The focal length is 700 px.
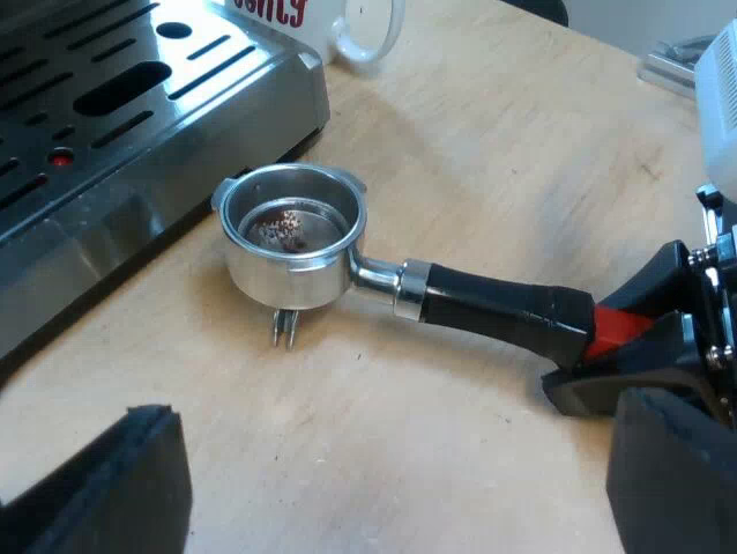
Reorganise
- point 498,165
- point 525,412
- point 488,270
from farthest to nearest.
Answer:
point 498,165 > point 488,270 > point 525,412

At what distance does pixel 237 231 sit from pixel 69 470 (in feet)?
0.66

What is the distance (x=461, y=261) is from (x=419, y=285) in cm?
9.1

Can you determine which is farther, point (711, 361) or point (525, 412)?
point (525, 412)

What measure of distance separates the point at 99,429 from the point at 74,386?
2.4 centimetres

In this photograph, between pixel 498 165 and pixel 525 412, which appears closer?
pixel 525 412

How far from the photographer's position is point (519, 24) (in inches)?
22.60

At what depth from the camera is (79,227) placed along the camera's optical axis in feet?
0.92

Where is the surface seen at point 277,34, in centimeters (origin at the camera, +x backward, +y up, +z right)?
(-39.5, 13.5, -5.0)

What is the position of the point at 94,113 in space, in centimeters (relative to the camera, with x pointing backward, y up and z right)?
(-33.2, 7.6, -12.7)

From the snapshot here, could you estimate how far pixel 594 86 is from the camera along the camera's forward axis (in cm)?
52.5

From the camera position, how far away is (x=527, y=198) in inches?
16.59

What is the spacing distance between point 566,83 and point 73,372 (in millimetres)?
396

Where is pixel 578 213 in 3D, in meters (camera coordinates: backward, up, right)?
(-0.418, 0.038, 0.125)

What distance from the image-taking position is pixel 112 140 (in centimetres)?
30.9

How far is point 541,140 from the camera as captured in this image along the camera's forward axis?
1.529ft

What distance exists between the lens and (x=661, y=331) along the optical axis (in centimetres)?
26.5

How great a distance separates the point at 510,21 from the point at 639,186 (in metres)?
0.20

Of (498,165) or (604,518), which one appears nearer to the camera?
(604,518)

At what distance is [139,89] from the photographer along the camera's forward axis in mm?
352

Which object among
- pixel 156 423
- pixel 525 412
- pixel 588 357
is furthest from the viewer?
pixel 525 412

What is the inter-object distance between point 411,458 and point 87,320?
0.15 m

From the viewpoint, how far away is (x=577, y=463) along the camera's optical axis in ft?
0.98
